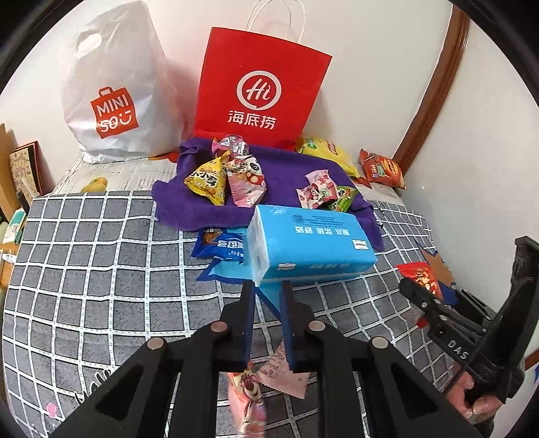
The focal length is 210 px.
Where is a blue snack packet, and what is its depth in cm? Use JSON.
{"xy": [214, 242], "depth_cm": 24.1}
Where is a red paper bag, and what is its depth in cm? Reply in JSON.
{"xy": [261, 84], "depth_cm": 31.3}
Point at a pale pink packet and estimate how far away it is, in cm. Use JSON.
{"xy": [276, 374], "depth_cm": 16.3}
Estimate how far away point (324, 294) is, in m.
0.25
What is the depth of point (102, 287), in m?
0.18
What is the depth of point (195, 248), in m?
0.24
